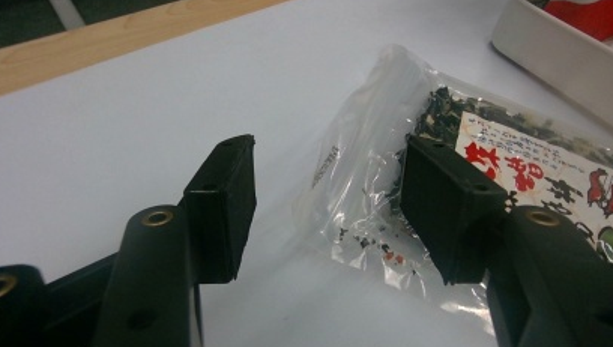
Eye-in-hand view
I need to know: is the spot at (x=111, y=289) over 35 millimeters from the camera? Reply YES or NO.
YES
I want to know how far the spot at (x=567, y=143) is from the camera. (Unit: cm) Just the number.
22.5
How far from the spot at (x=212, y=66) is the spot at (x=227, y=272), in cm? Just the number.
20.0
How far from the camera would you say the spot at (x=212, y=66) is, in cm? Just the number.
24.6
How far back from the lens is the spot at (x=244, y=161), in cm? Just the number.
9.9
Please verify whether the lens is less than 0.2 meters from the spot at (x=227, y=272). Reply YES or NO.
YES
